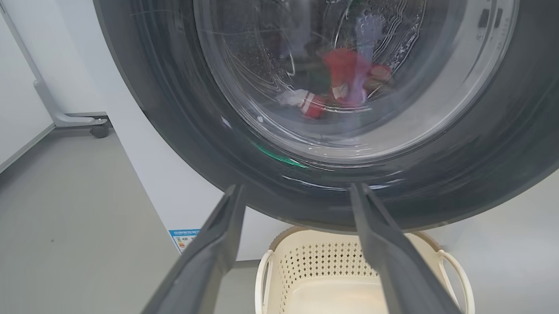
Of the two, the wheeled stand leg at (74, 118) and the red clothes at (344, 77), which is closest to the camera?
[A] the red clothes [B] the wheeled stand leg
[A] the red clothes
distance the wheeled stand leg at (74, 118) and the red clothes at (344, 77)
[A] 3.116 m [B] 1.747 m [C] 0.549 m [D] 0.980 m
[D] 0.980 m
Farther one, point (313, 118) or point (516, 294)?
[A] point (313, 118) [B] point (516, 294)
[B] point (516, 294)
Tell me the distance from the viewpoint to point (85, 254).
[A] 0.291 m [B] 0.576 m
[B] 0.576 m
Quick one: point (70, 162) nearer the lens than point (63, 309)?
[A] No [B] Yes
[A] No
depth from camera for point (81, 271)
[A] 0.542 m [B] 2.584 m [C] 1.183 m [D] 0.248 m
[A] 0.542 m
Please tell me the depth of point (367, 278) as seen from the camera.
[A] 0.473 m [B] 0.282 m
[A] 0.473 m
